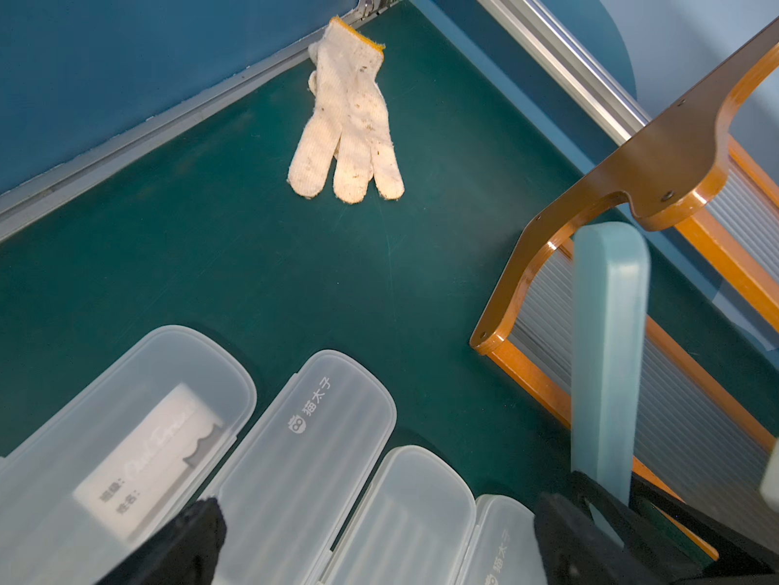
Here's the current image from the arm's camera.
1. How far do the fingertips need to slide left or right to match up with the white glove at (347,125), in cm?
left 2.9 centimeters
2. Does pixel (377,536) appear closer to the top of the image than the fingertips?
no
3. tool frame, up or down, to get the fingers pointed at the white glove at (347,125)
up
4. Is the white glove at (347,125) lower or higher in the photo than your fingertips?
higher
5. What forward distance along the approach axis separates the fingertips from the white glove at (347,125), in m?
around 0.279 meters
